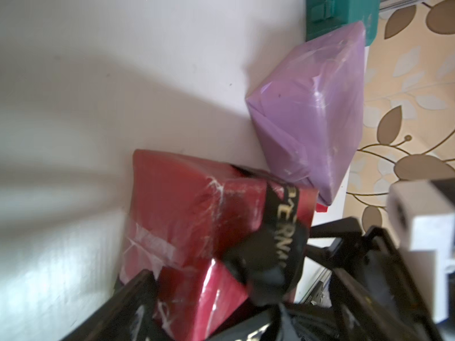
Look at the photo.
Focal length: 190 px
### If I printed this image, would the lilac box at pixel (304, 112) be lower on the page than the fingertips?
No.

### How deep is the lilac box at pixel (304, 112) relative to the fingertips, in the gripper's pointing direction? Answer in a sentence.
Depth-wise, along the approach, the lilac box at pixel (304, 112) lies in front of the fingers by 102mm.

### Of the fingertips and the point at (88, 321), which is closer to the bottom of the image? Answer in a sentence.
The point at (88, 321) is closer to the bottom edge than the fingertips.

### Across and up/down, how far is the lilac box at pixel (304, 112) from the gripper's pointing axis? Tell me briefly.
It's 52mm right and 57mm up in the gripper's frame.

